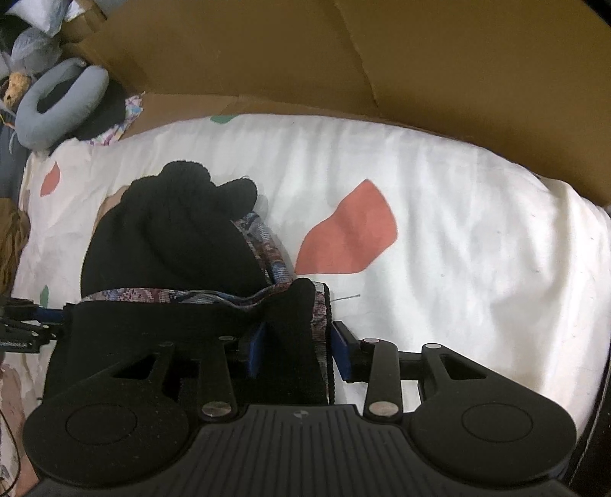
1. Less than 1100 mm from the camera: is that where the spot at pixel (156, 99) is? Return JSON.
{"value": true}
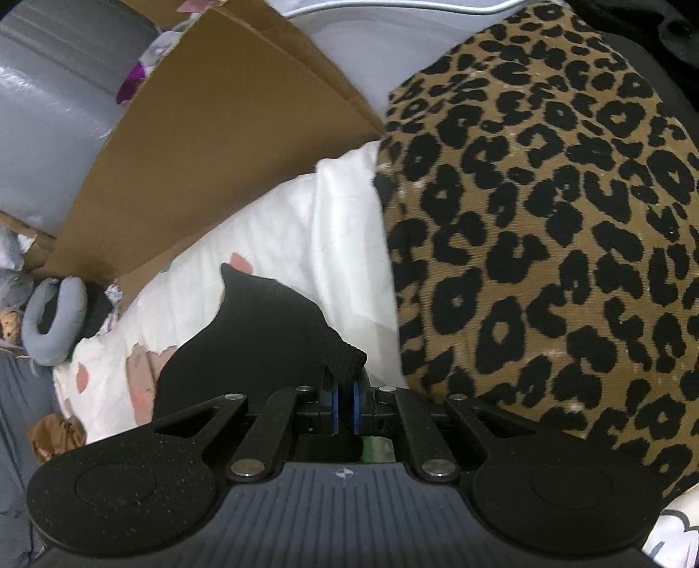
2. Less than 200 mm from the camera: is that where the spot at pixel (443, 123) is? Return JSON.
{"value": true}
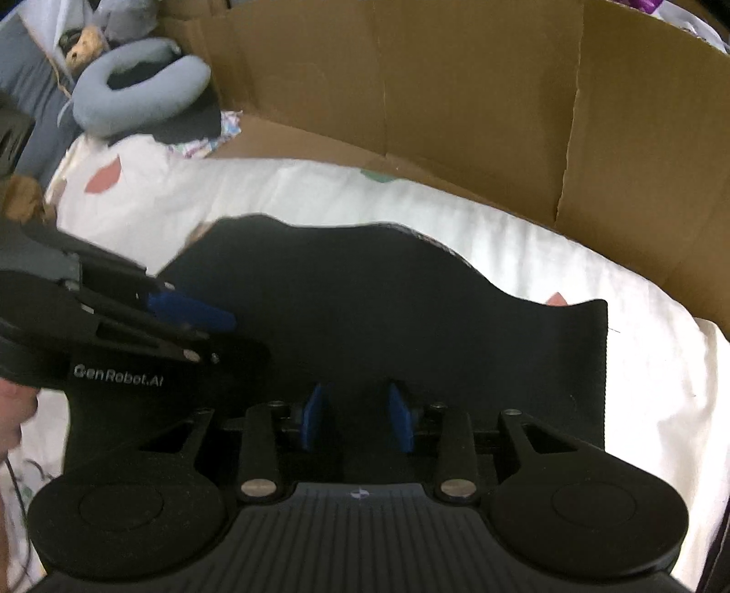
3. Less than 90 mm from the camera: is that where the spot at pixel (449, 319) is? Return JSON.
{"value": false}
